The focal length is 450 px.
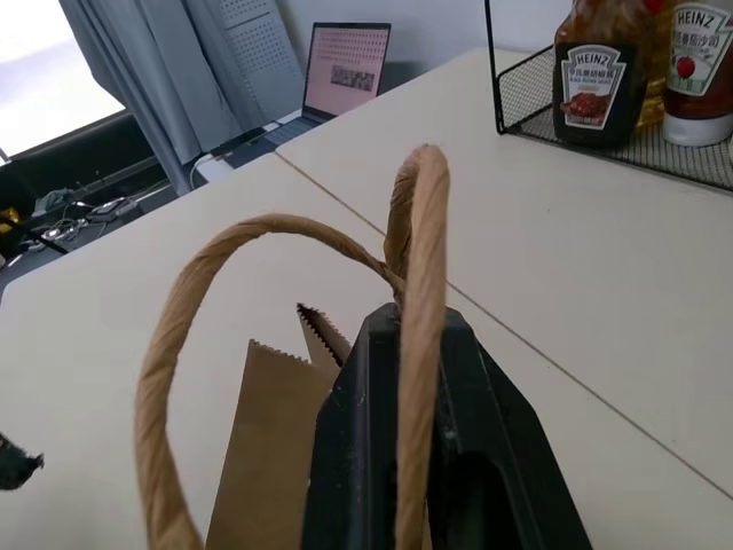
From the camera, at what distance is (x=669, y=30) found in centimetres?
35.5

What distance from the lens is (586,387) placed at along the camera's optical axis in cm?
25.2

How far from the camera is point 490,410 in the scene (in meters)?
0.06

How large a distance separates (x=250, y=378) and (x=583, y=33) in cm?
39.4

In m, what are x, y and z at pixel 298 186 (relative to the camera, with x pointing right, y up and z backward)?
(-0.074, 0.104, -0.533)

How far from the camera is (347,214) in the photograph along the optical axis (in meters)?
0.46

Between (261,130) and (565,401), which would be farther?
(261,130)

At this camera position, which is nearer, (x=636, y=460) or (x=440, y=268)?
(x=440, y=268)

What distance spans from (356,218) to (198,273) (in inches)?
14.86

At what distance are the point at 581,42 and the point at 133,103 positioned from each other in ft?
3.93

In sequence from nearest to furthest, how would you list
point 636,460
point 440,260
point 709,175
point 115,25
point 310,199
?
point 440,260
point 636,460
point 709,175
point 310,199
point 115,25

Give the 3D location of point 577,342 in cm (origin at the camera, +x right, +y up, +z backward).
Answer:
(13.1, -4.1, -27.3)

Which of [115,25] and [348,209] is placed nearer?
[348,209]

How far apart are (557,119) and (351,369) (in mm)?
437

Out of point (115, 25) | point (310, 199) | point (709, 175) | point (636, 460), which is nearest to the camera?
point (636, 460)

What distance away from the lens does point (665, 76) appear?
381 mm

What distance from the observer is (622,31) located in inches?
13.88

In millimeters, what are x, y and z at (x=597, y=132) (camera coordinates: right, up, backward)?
(214, 129, -406)

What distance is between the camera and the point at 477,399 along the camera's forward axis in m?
0.06

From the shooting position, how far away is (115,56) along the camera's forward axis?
115.1 centimetres

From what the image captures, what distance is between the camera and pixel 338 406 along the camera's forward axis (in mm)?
66

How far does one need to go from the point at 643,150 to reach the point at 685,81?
0.06 meters

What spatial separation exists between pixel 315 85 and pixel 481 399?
1126 mm
